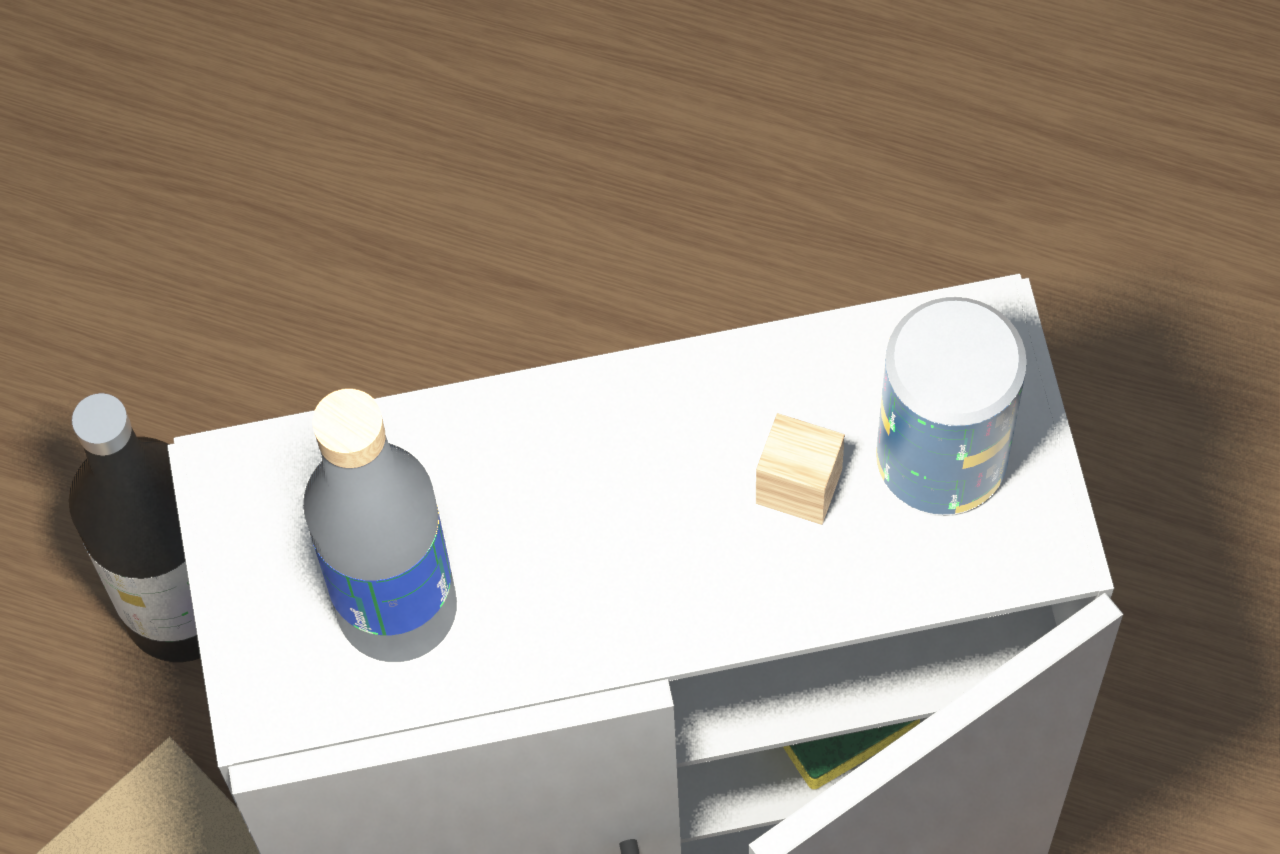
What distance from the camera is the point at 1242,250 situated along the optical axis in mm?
2202

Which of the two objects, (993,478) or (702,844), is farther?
(702,844)

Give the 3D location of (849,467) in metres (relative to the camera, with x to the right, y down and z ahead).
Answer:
(0.105, 0.020, 1.676)

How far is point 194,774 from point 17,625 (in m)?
0.165

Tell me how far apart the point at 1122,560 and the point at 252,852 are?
57.5cm

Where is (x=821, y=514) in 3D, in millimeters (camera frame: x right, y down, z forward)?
(90, 43, 1651)

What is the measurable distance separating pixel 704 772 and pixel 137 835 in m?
0.367

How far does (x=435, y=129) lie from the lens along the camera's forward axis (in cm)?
225.3

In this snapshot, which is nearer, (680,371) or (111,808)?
(680,371)

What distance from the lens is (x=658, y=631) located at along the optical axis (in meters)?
1.644

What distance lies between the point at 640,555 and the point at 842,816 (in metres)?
0.165

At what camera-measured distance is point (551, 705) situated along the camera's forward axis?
1631 mm

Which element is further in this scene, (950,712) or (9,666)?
(9,666)

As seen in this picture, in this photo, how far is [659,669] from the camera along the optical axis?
1637mm

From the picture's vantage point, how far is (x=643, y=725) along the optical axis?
5.409ft

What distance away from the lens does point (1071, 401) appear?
2163mm

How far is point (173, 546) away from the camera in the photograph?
1.946 metres

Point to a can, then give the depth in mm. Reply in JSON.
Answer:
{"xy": [949, 404], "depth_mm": 1555}
